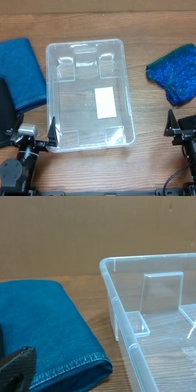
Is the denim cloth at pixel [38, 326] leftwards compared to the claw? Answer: yes
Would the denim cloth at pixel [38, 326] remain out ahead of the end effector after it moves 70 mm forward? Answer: yes
